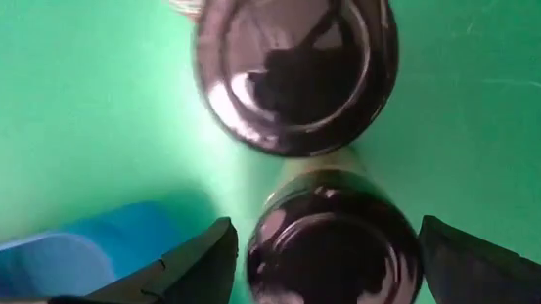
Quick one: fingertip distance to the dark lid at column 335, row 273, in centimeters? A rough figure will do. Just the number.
3

